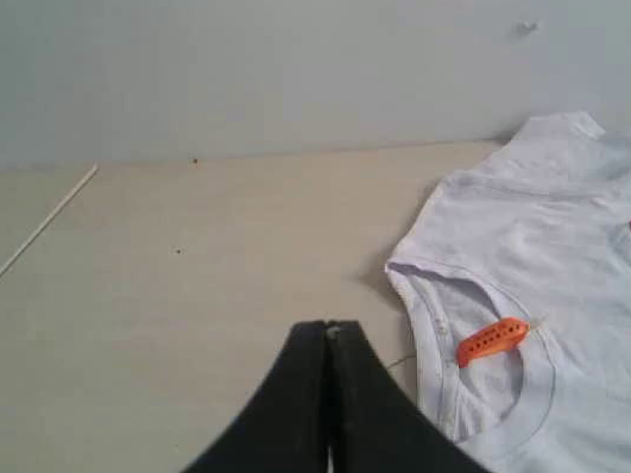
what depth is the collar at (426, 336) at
413 millimetres, roughly.

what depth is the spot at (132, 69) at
643 millimetres, roughly.

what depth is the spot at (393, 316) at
439 millimetres, roughly.

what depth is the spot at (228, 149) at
698 millimetres, roughly.

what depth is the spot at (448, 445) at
75 millimetres, roughly.

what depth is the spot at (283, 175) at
666 millimetres, roughly.

